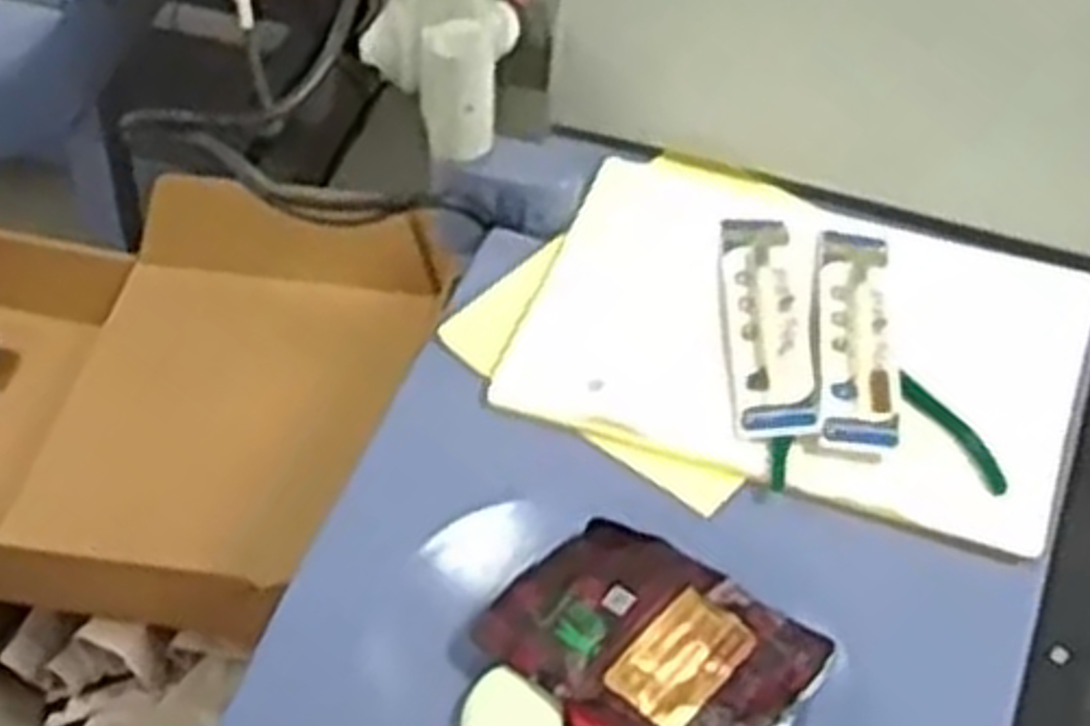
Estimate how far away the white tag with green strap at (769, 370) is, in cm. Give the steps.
Opposite edges: (767, 218), (770, 486)
Actual span ≈ 15.9 cm
Span in pixels = √((770 − 767)² + (486 − 218)²) = 268 px
Focal length ≈ 1580 px
Distance from the camera = focal length × actual span ÷ span in pixels = 1580 × 15.9 ÷ 268 = 93.7 cm
